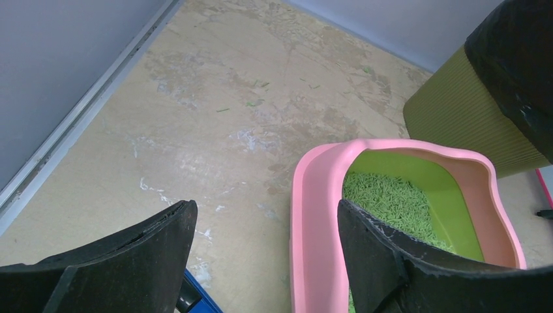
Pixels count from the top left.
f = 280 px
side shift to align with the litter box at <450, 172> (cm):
right: 25.2
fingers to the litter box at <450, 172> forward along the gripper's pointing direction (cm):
17.4
